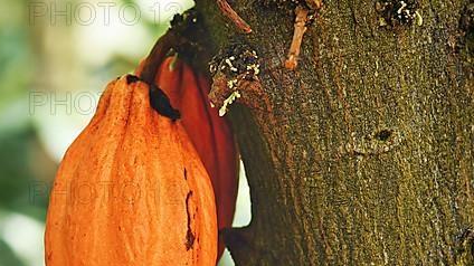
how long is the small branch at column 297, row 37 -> Along its longest axis, the small branch at column 297, row 37 measures 32 mm.
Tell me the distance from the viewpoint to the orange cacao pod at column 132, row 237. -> The scene depth at the orange cacao pod at column 132, row 237 is 765 mm.
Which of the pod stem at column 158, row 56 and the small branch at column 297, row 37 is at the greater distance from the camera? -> Depth comparison of the pod stem at column 158, row 56 and the small branch at column 297, row 37: the farther is the pod stem.
